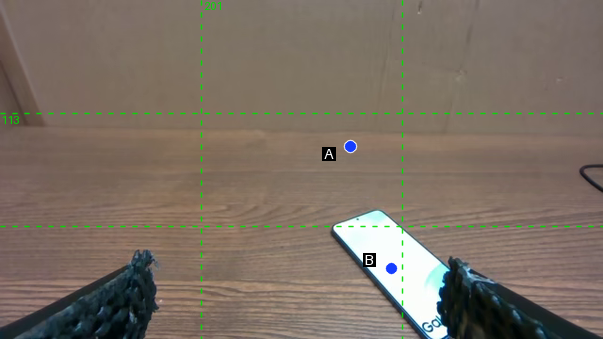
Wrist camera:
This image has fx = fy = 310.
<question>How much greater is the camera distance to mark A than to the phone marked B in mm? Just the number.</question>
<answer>259</answer>
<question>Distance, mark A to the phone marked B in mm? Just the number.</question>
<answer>296</answer>
